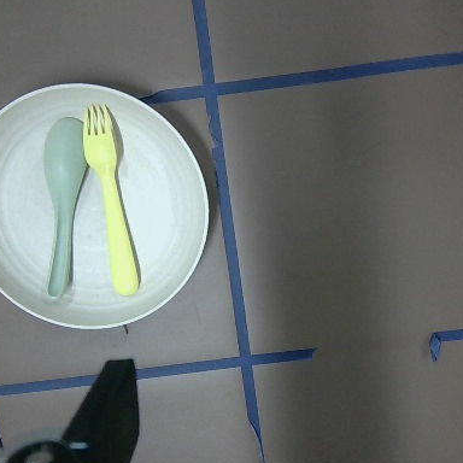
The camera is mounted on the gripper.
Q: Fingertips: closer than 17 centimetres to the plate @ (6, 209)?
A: no
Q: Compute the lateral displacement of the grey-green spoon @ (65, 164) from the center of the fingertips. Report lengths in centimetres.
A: left 18.0
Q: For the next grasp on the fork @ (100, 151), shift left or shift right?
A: left
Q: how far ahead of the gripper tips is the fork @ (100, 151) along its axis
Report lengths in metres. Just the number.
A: 0.306
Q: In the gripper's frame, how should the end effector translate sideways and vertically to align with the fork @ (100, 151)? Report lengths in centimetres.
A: left 15.0, up 4.3
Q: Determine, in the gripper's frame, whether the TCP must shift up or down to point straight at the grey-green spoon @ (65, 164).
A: up
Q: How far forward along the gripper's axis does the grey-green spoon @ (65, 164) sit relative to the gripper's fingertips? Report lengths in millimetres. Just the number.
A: 307
